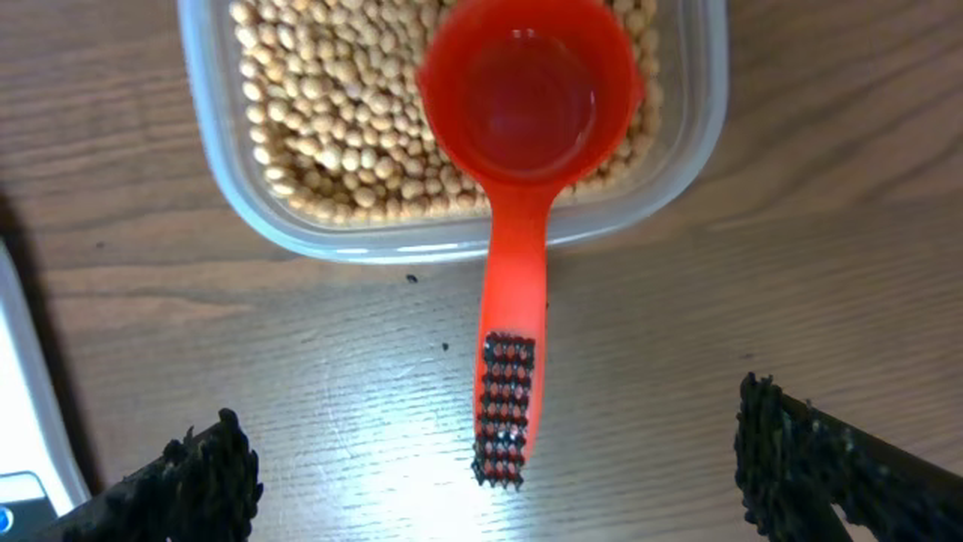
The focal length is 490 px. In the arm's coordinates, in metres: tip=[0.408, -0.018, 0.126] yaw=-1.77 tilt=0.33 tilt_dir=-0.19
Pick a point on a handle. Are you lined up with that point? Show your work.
Handle: at (513, 298)
Where the gripper would land: (477, 361)
Error right in the picture ≈ 0.011 m
Error up in the picture ≈ 0.021 m
Picture right, in the arm's axes = (cos(yaw), sin(yaw)) = (cos(-1.77), sin(-1.77)) = (-0.198, -0.980)
Picture up, in the arm's axes = (-sin(yaw), cos(yaw)) = (0.980, -0.198)
Move = error right * picture right + error up * picture up = 0.011 * (-0.198, -0.980) + 0.021 * (0.980, -0.198) = (0.018, -0.015) m
Goal = tip + move = (0.408, -0.018) + (0.018, -0.015) = (0.426, -0.033) m
Length of the move = sqrt(0.018^2 + (-0.015)^2) = 0.023 m
Lined up (within 0.02 m)? 0.023 >= 0.02, so no
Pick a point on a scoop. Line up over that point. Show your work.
Scoop: at (530, 82)
Where the gripper would land: (477, 361)
Error right in the picture ≈ 0.017 m
Error up in the picture ≈ 0.089 m
Picture right, in the arm's axes = (cos(yaw), sin(yaw)) = (cos(-1.77), sin(-1.77)) = (-0.198, -0.980)
Picture up, in the arm's axes = (-sin(yaw), cos(yaw)) = (0.980, -0.198)
Move = error right * picture right + error up * picture up = 0.017 * (-0.198, -0.980) + 0.089 * (0.980, -0.198) = (0.084, -0.034) m
Goal = tip + move = (0.408, -0.018) + (0.084, -0.034) = (0.492, -0.052) m
Length of the move = sqrt(0.084^2 + (-0.034)^2) = 0.091 m
Lined up already (within 0.02 m)? 0.091 >= 0.02, so no
